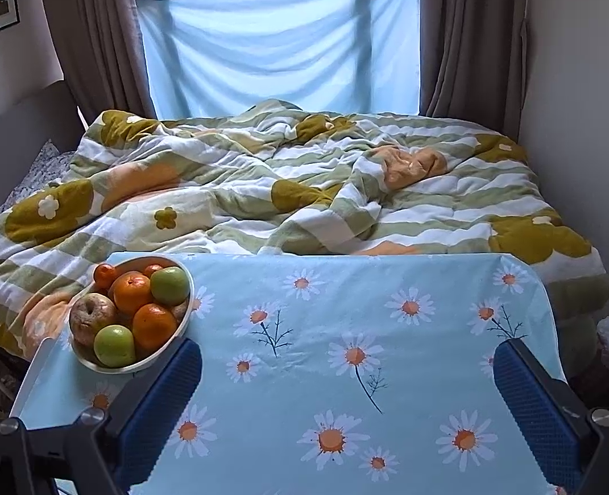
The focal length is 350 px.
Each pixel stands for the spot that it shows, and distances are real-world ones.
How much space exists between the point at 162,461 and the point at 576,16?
1.381m

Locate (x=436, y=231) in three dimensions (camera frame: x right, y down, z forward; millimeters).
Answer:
(296, -36, 748)

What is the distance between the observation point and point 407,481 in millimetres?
264

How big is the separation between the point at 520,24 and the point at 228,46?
1266 mm

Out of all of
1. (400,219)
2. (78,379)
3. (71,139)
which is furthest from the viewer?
(71,139)

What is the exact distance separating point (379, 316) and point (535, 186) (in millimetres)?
749

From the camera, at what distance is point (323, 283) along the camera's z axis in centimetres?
46.7

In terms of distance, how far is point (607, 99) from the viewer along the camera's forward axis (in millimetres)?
609

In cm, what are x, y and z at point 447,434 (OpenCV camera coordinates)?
(13.8, 18.9, 29.2)

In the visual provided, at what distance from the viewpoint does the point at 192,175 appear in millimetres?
1047

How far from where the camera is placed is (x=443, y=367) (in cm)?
35.0

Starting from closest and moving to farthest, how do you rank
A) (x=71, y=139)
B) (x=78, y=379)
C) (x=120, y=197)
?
(x=78, y=379)
(x=120, y=197)
(x=71, y=139)

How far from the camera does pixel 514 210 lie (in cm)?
74.0

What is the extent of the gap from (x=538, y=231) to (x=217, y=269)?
0.607m

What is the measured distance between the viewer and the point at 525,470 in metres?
0.240

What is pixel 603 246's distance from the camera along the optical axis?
703 millimetres

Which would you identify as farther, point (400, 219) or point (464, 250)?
point (400, 219)

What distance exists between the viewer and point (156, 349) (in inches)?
14.89

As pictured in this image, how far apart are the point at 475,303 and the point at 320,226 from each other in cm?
39.0

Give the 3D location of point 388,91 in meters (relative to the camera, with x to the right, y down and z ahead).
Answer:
(0.379, -0.731, 1.483)

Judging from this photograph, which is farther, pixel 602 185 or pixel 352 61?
pixel 352 61

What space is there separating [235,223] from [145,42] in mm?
1210

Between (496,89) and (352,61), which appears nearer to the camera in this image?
(496,89)
